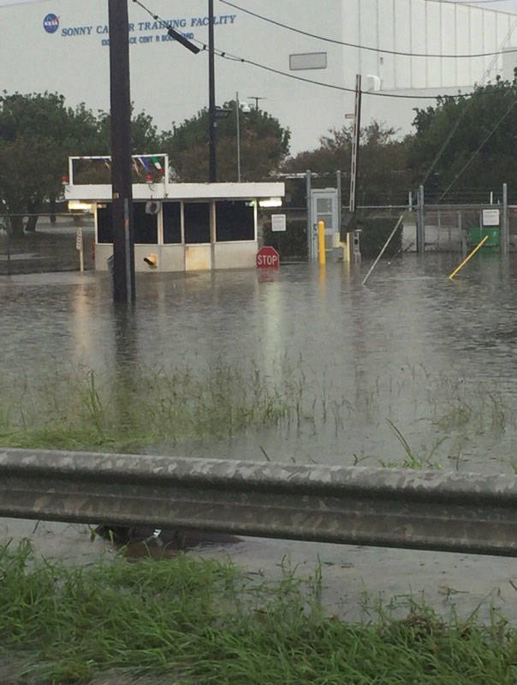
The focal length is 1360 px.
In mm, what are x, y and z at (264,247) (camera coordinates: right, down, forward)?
(188, -3223, 45938)

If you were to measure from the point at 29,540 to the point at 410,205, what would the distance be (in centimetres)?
4287

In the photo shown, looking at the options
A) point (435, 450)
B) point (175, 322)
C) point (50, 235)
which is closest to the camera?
point (435, 450)

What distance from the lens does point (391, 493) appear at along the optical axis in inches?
177

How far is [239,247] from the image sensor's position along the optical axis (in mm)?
41562

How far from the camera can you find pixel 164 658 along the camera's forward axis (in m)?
4.61

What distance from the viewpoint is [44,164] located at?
66.9 metres

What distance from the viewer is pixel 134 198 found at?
38.8 m

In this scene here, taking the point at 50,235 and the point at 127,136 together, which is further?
the point at 50,235

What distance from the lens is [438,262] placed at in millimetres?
43656

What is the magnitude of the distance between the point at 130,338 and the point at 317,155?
189 ft

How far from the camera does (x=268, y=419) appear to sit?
10.5 metres

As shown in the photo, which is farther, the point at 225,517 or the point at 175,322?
the point at 175,322

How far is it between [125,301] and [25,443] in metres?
16.2

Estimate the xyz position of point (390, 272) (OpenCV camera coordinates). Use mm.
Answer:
(3548, -1872, 36500)

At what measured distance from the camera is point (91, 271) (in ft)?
137

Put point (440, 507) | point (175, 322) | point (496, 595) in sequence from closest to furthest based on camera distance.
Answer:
point (440, 507) < point (496, 595) < point (175, 322)

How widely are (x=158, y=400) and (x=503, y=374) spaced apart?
3678 mm

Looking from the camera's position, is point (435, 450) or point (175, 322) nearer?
point (435, 450)

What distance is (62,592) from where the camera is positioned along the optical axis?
536 centimetres

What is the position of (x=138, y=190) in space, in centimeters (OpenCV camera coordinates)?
(-340, -430, 3847)

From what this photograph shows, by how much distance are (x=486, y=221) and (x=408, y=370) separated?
36.8m

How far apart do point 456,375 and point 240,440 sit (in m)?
4.16
